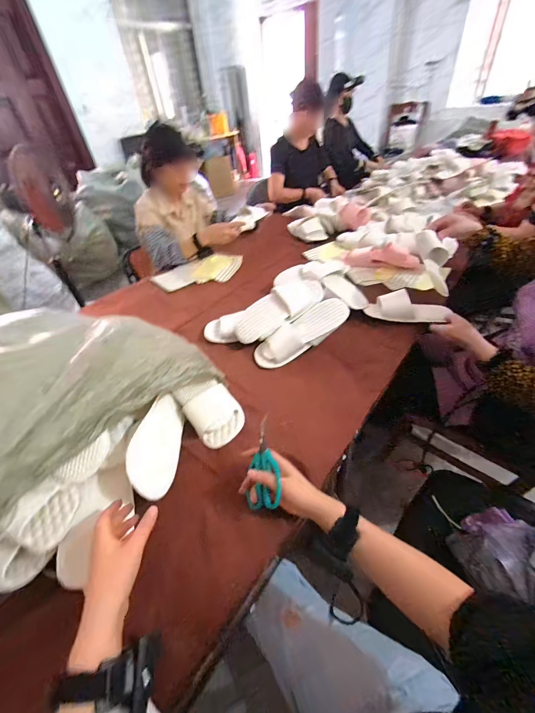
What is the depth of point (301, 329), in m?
0.740
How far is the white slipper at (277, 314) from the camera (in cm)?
80.8
